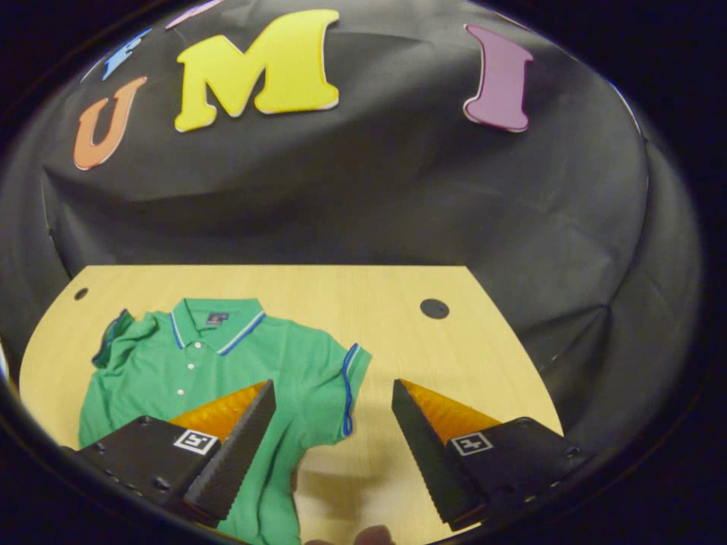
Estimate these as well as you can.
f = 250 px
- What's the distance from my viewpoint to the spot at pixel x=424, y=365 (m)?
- ~0.311 m
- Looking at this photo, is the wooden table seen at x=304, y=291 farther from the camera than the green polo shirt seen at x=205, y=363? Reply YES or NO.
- YES
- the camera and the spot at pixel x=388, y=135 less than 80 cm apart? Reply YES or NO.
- YES
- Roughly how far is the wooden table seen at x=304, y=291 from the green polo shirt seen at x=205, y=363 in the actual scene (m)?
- ~0.222 m
